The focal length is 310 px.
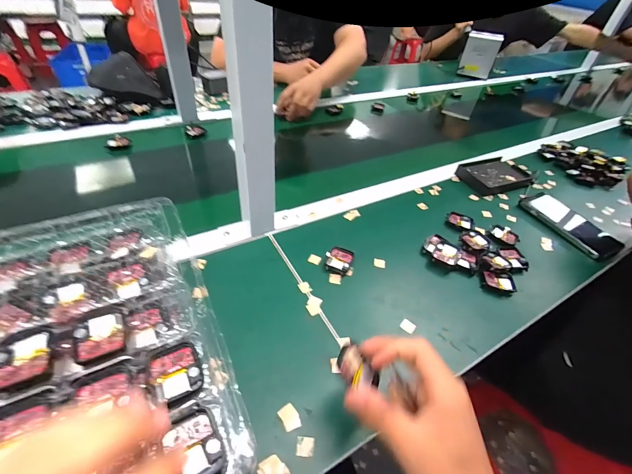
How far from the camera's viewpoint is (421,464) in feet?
0.71

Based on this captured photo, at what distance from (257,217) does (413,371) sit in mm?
294

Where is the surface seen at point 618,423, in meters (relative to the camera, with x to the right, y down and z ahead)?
(0.492, 0.303, 0.497)

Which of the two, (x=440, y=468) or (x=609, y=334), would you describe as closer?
(x=440, y=468)

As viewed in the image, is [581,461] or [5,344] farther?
[581,461]

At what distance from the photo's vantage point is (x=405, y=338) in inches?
10.33

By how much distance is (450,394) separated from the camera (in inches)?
9.09

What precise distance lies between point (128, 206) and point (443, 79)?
1467 mm

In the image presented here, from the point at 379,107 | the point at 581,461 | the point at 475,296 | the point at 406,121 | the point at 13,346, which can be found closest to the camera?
the point at 13,346

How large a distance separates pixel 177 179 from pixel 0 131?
1.166 ft

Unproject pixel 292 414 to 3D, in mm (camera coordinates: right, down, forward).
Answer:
(-23, 175, 302)

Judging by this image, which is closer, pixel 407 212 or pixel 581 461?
pixel 407 212

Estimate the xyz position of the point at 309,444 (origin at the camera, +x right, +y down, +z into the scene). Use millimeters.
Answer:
(-6, 194, 286)

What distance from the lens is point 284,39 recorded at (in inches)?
43.00

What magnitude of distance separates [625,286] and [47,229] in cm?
75.9

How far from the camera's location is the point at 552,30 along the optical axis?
4.475 feet

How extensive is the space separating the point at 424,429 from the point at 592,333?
0.48m

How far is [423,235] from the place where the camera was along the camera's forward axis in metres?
0.51

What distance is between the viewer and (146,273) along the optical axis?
0.31m

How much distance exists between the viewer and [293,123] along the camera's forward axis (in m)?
0.80

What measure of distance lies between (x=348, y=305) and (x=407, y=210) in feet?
0.80

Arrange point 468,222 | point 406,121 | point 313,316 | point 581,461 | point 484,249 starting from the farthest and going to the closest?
point 406,121, point 581,461, point 468,222, point 484,249, point 313,316

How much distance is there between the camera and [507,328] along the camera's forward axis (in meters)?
0.40
